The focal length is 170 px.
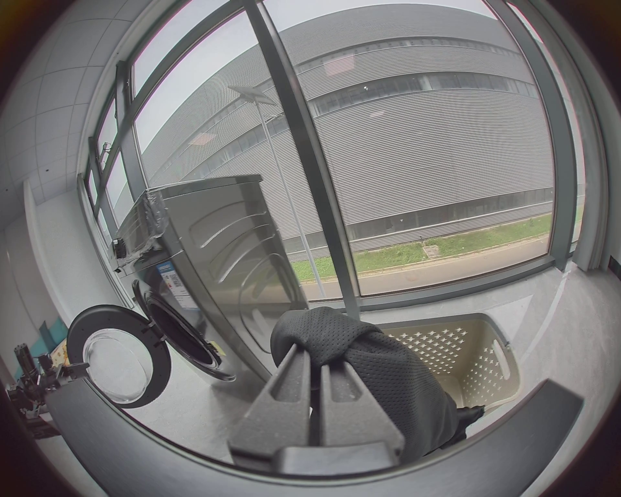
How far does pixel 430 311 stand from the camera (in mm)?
738

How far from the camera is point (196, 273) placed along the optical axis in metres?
0.281

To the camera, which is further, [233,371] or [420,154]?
[420,154]

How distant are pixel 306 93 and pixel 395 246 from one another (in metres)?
0.818

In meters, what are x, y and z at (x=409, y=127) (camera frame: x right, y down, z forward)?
(0.401, -0.494, 0.534)

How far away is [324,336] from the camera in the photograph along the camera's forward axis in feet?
0.253

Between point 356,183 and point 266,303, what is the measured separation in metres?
0.608

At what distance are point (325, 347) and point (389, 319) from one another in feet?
2.949

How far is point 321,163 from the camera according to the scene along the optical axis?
645 millimetres

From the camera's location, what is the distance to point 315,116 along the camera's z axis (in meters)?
0.600

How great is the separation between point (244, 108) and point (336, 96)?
447 mm

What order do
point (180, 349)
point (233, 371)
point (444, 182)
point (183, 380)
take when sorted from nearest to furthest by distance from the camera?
point (233, 371) < point (180, 349) < point (444, 182) < point (183, 380)

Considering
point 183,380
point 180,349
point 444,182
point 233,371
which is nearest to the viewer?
point 233,371

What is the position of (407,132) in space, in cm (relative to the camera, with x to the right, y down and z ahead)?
(39.3, -47.3, 54.8)

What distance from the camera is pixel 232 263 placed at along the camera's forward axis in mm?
374

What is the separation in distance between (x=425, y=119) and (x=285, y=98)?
1.868ft

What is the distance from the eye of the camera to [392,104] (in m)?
0.506

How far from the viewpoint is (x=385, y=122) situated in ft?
1.812

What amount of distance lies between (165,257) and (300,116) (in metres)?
0.625

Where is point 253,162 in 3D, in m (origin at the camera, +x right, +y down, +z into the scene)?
(-0.287, -0.424, 0.759)

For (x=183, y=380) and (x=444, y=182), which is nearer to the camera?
(x=444, y=182)

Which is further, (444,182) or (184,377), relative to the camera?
(184,377)

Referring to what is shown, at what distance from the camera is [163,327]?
0.481 meters
